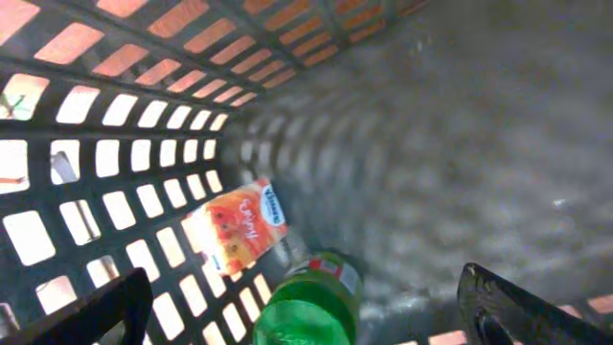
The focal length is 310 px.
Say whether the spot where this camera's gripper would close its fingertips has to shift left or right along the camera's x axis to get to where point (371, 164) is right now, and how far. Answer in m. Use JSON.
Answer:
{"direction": "right", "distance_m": 0.052}

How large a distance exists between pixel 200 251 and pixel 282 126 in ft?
0.390

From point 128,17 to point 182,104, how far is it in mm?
90

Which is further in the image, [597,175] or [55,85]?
[597,175]

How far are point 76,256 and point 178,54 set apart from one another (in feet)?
0.369

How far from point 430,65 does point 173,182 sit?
20.6 centimetres

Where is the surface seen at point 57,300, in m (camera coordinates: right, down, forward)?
(-0.115, 0.058, 0.141)

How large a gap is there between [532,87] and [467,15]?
6.7cm

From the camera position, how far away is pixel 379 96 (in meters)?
0.242

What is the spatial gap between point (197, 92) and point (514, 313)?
0.644ft

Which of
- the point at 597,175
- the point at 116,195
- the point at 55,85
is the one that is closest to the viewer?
the point at 55,85

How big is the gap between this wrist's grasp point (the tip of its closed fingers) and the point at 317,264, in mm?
148

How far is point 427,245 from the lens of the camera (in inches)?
9.76

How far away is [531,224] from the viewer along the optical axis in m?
0.226

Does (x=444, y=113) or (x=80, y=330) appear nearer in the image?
(x=80, y=330)

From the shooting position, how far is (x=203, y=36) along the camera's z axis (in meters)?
0.149

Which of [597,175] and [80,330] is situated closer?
[80,330]

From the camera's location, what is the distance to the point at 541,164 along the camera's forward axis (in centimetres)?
21.9

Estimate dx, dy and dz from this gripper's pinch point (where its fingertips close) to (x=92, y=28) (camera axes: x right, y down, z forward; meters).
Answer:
(-0.081, -0.089, 0.021)

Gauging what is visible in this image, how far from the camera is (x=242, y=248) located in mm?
224

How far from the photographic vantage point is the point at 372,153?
250 mm

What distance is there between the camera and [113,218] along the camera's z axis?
0.575ft

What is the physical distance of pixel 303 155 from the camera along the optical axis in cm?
26.5

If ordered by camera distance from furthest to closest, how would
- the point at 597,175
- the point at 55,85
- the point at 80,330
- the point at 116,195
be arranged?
the point at 597,175
the point at 116,195
the point at 55,85
the point at 80,330

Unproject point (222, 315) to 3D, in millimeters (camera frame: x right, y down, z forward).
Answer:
(-60, 100, 218)

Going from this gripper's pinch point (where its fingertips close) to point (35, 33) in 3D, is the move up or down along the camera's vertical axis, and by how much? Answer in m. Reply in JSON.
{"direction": "up", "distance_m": 0.083}

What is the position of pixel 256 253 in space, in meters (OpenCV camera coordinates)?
(-0.039, 0.060, 0.235)
